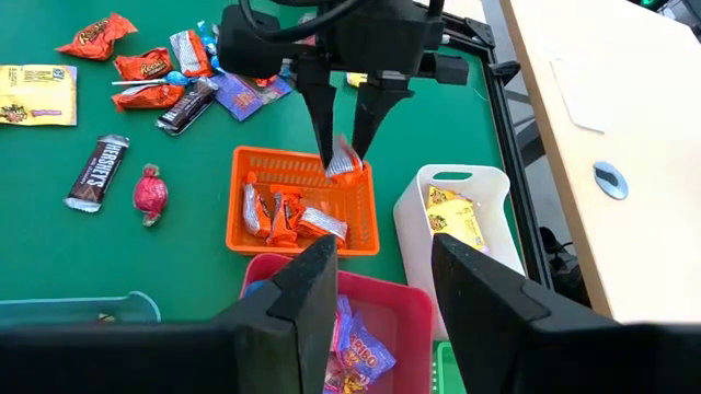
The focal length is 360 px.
[request] Does the spot at pixel [460, 201] appear deeper in the image than the spot at pixel [299, 333]? Write 1 for yes and 0 for no.
[reply] 1
[request] How far does the red bin near [383, 319] sit from the spot at pixel [460, 201] in millimetres?
[reply] Approximately 170 millimeters.
[request] So how far away from us is the red bin near [383, 319] in this picture in millimetres?
[reply] Approximately 398 millimeters.
[request] Which is the more distant of the spot at pixel [454, 252] and the spot at pixel [321, 120]?
[reply] The spot at pixel [321, 120] is more distant.
[request] How far does the spot at pixel [299, 333] sit from the spot at pixel [99, 33] in millimetres?
[reply] Around 507 millimeters.
